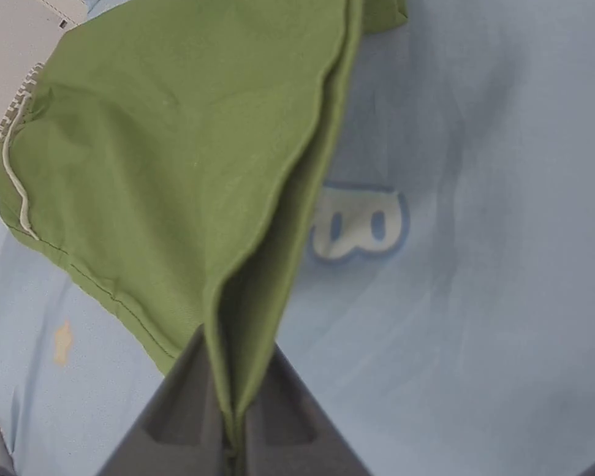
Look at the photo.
<question>How far from the camera would you say pixel column 410, row 192 is?
1. 12.2 centimetres
2. 5.7 centimetres</question>
<answer>1</answer>
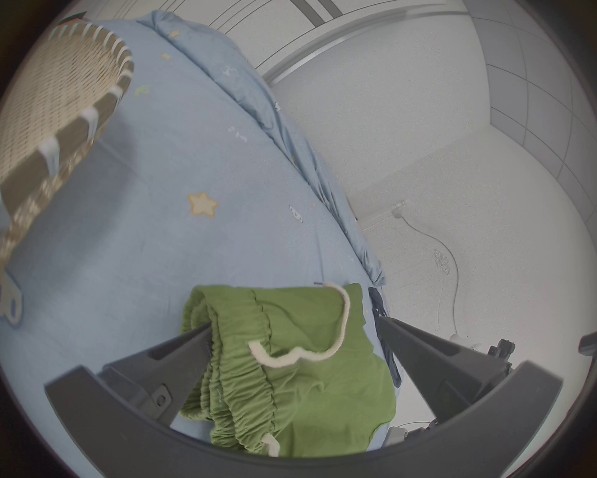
<question>How far from the camera would you say pixel column 385, row 105 is?
1. 114.8 centimetres
2. 55.8 centimetres
3. 27.1 centimetres</question>
<answer>1</answer>
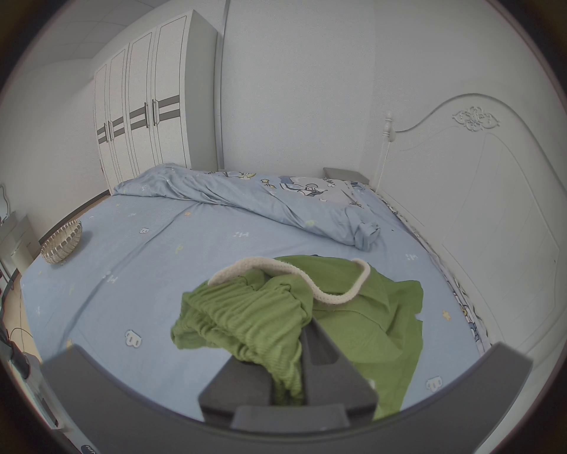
<question>How far from the camera would you say pixel column 198, row 108 is?
1. 47.4 centimetres
2. 498.9 centimetres
3. 103.9 centimetres
4. 227.7 centimetres</question>
<answer>3</answer>
